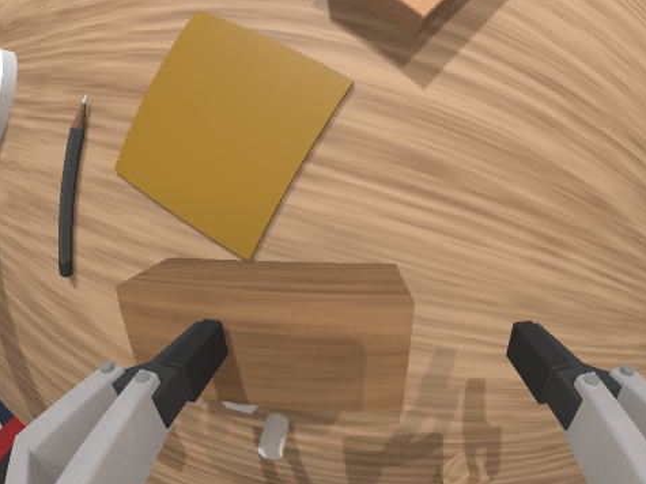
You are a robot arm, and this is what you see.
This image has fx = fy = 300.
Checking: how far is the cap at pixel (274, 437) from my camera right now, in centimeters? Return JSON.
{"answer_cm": 14.7}
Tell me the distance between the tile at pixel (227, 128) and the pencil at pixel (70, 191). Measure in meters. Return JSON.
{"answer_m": 0.115}
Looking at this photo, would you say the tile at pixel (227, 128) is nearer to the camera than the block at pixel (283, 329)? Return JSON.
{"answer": false}
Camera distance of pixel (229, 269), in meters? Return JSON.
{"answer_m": 0.130}
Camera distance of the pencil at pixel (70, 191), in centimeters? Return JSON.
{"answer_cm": 13.9}
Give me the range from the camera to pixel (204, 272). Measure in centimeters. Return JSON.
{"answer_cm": 12.5}
